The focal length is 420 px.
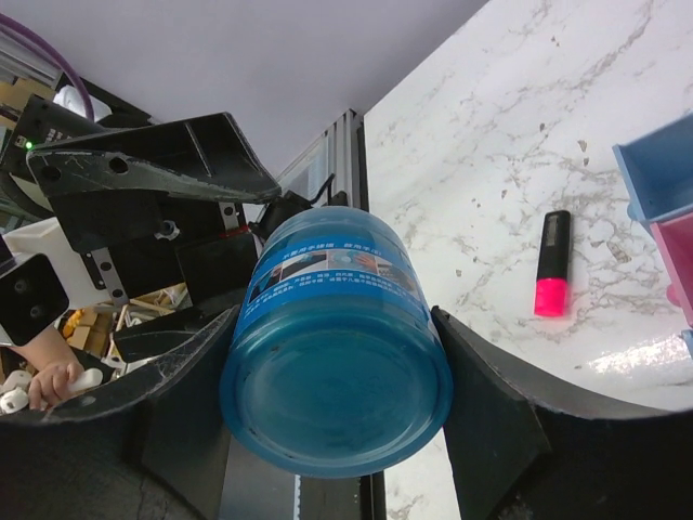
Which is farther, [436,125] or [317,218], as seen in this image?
[436,125]

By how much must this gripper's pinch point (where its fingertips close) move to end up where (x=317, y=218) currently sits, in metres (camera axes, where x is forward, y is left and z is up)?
(0.006, 0.008, 0.036)

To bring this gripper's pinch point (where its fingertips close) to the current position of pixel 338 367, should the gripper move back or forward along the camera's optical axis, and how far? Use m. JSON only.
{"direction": "back", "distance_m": 0.045}

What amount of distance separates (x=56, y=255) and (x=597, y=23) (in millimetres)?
566

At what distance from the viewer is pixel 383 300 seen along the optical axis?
0.107m

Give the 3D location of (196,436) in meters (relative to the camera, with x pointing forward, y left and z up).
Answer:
(0.094, 0.033, -0.039)

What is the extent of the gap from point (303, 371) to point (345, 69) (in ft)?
2.589

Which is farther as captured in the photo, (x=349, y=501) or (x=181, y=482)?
(x=349, y=501)

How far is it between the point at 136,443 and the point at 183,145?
19.4cm

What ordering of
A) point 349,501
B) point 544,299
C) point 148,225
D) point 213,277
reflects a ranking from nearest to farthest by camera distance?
point 148,225
point 213,277
point 544,299
point 349,501

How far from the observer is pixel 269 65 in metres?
0.783

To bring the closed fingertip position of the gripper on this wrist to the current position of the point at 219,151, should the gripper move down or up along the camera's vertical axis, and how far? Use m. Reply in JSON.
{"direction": "up", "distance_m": 0.081}

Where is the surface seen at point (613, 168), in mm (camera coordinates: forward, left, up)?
(396, -254, 87)

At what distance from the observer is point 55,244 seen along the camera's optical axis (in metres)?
0.244

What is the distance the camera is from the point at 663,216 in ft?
0.914

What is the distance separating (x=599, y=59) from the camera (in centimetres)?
45.0

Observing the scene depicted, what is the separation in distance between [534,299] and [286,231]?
1.084 feet

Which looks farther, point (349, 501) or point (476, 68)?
point (476, 68)

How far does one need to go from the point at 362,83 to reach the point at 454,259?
471mm

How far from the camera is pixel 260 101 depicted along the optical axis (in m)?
0.849

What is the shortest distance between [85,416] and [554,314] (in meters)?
0.393

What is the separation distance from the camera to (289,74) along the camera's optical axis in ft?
2.619

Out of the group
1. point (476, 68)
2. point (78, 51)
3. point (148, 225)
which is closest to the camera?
point (148, 225)

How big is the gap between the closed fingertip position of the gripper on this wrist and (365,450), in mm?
47

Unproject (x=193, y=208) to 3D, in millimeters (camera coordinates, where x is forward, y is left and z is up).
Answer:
(268, 96, 33)

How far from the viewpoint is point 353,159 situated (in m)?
0.787

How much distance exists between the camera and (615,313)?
0.350m
